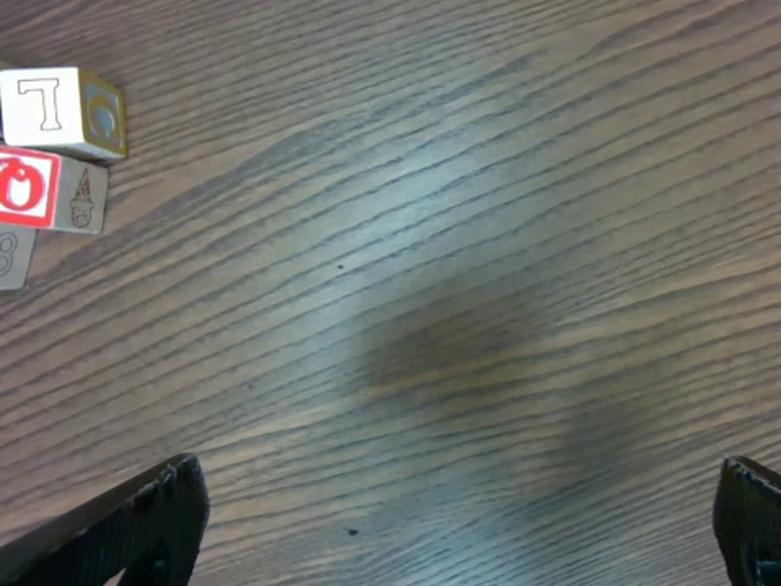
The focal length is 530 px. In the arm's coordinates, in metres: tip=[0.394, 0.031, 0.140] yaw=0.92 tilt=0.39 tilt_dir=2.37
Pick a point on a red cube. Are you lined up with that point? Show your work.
Red cube: pixel (18, 184)
Going straight down, the gripper lands at: (442, 354)
Error right in the picture ≈ -0.168 m
Error up in the picture ≈ 0.071 m
Picture right, in the arm's axes = (cos(yaw), sin(yaw)) = (cos(0.92), sin(0.92)) = (0.606, 0.796)
Picture up, in the arm's axes = (-sin(yaw), cos(yaw)) = (-0.796, 0.606)
Move = error right × picture right + error up × picture up = -0.168 × (0.606, 0.796) + 0.071 × (-0.796, 0.606) = (-0.158, -0.091) m
Target = tip + move = (0.394, 0.031) + (-0.158, -0.091) = (0.236, -0.060) m
Length of the move = √((-0.158)² + (-0.091)²) = 0.182 m
Lined up (within 0.02 m)? 0.182 ≥ 0.02, so no
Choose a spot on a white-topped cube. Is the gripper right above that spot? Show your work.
White-topped cube: pixel (41, 103)
Going straight down, the gripper lands at: (442, 354)
Error right in the picture ≈ -0.158 m
Error up in the picture ≈ 0.102 m
Picture right, in the arm's axes = (cos(yaw), sin(yaw)) = (cos(0.92), sin(0.92)) = (0.606, 0.796)
Picture up, in the arm's axes = (-sin(yaw), cos(yaw)) = (-0.796, 0.606)
Move = error right × picture right + error up × picture up = -0.158 × (0.606, 0.796) + 0.102 × (-0.796, 0.606) = (-0.177, -0.064) m
Target = tip + move = (0.394, 0.031) + (-0.177, -0.064) = (0.217, -0.033) m
Length of the move = √((-0.177)² + (-0.064)²) = 0.188 m
Lined up (within 0.02 m)? 0.188 ≥ 0.02, so no
